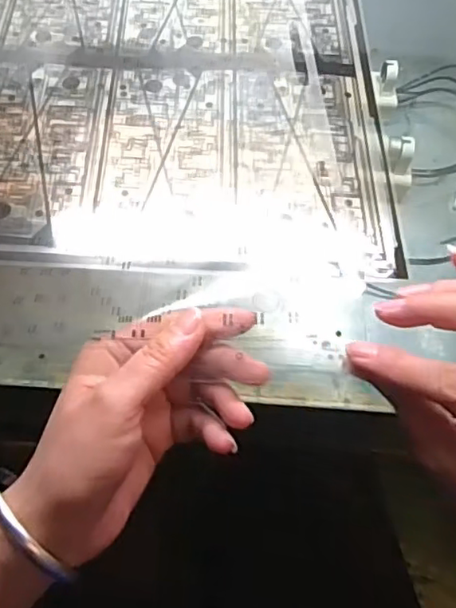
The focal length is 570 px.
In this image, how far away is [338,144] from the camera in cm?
41.8

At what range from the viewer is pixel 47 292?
0.330 meters

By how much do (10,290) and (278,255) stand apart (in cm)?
17.0

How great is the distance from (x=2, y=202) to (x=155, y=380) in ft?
0.634

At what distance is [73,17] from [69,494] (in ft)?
1.230

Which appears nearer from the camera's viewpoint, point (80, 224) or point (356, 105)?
point (80, 224)

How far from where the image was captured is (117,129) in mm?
407

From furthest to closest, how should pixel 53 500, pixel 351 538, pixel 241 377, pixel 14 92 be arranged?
pixel 351 538 → pixel 14 92 → pixel 241 377 → pixel 53 500

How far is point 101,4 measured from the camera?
45.1 cm

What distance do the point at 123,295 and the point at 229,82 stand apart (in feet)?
0.698

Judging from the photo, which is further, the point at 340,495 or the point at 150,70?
the point at 340,495

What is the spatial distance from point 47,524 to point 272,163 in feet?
0.861

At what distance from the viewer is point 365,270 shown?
0.385 m

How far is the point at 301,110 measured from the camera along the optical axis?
1.390 feet

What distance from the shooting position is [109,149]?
0.400 m

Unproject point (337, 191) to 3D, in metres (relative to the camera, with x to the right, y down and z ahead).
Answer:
(0.076, -0.081, 0.404)

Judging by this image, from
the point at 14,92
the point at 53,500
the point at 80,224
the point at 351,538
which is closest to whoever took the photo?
the point at 53,500

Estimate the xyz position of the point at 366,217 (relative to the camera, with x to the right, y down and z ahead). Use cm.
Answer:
(9.3, -6.2, 39.7)

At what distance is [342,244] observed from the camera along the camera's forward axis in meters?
0.389

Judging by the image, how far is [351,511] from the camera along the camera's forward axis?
0.577 m

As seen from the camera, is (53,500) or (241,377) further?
(241,377)

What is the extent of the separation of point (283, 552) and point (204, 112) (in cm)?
38.7

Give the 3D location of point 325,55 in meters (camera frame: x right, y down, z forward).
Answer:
(0.081, -0.205, 0.448)
